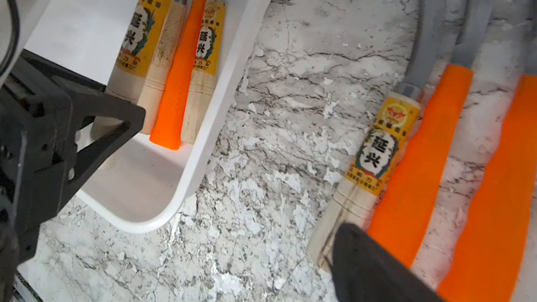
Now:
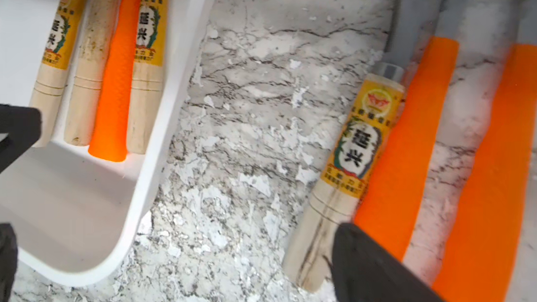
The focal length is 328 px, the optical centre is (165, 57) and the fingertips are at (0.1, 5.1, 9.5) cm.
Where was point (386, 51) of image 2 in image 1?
[406, 75]
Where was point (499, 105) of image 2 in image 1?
[508, 127]
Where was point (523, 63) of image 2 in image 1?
[531, 92]
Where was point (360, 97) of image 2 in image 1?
[381, 110]
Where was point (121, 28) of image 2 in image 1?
[184, 43]
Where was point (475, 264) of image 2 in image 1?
[481, 266]
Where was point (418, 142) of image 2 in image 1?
[433, 154]
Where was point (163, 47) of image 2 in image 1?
[216, 60]
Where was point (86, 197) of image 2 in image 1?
[143, 177]
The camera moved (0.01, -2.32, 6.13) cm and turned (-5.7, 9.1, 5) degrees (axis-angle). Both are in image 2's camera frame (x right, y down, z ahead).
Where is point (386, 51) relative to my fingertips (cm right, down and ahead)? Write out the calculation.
In image 1: (406, 75)
Lens distortion: small
Corrected for the turn = (406, 75) rotated by (5.7, -9.1, -5) degrees = (333, 25)
Disparity in x = 333 - 386 = -53 px
Pixels from centre = 333 - 165 = 168 px
Depth = (focal length × move right - pixels from centre × move ahead) / disparity = (328 × 0.01 - 168 × 6.13) / (-53) = (3.28 - 1029.84) / (-53) = -1026.56 / (-53) = 19.4 cm
Right of the camera = (x - centre x) × depth / focal length = (386 - 165) × 19.4 / 328 = 13.1 cm
Down from the camera = (y - centre y) × depth / focal length = (51 - 57) × 19.4 / 328 = -0.4 cm
Offset = (right, down, depth) - fingertips = (13.1, -0.4, 19.4) - (0.1, 5.1, 9.5) = (13.0, -5.5, 9.9) cm
Between the fingers? no
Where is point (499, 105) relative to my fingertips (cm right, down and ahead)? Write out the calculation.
In image 1: (508, 127)
Lens distortion: small
Corrected for the turn = (508, 127) rotated by (5.7, -9.1, -5) degrees = (414, 63)
Disparity in x = 414 - 499 = -85 px
Pixels from centre = 414 - 165 = 249 px
Depth = (focal length × move right - pixels from centre × move ahead) / disparity = (328 × 0.01 - 249 × 6.13) / (-85) = (3.28 - 1526.37) / (-85) = -1523.09 / (-85) = 17.9 cm
Right of the camera ≈ 18.3 cm
Down from the camera ≈ 2.5 cm
Offset = (right, down, depth) - fingertips = (18.3, 2.5, 17.9) - (0.1, 5.1, 9.5) = (18.2, -2.6, 8.4) cm
Between the fingers? no
